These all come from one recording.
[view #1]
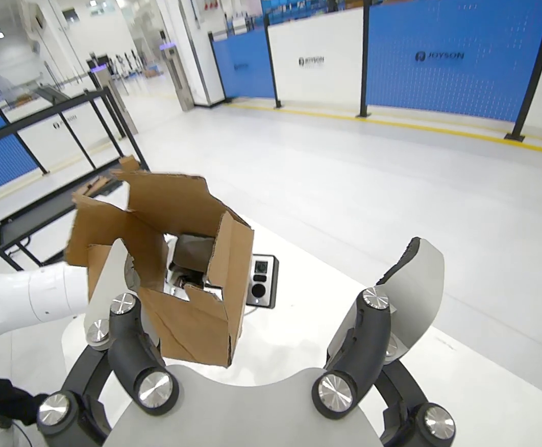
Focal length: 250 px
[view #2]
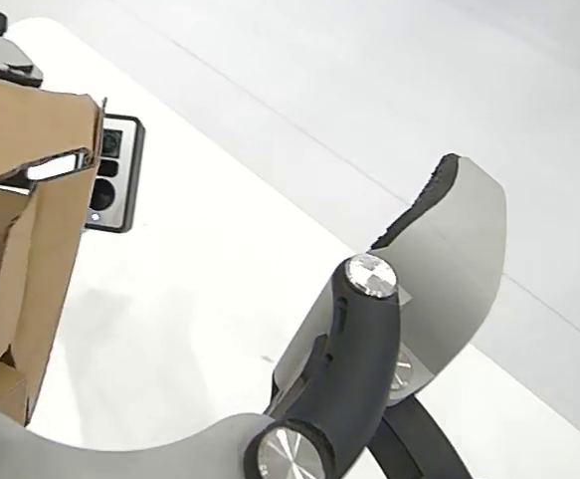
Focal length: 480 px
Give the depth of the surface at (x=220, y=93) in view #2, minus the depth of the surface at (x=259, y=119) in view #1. -195cm.
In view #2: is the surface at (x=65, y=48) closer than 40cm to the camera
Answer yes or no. No.
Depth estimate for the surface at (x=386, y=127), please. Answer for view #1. 248cm.
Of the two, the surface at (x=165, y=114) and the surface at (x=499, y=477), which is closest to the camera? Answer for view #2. The surface at (x=499, y=477).
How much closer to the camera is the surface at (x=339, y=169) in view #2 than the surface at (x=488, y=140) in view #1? 66cm.
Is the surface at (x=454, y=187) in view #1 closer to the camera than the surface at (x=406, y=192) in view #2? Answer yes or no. No.
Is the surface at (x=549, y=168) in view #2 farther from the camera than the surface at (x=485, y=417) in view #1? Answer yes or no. Yes.
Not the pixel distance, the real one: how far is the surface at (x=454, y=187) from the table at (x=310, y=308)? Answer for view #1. 165cm.
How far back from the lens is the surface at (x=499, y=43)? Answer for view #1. 174cm.
